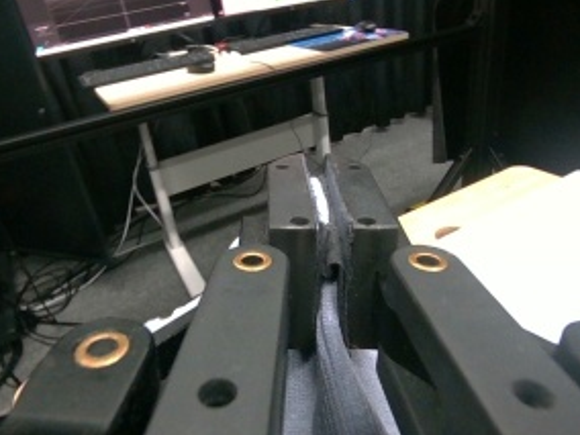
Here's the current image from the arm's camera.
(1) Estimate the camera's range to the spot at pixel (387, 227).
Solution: 8.4 centimeters
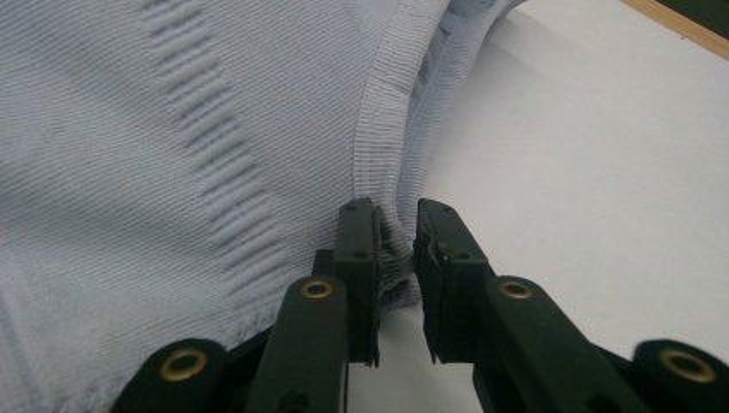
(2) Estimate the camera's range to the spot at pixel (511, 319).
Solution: 6.1 centimeters
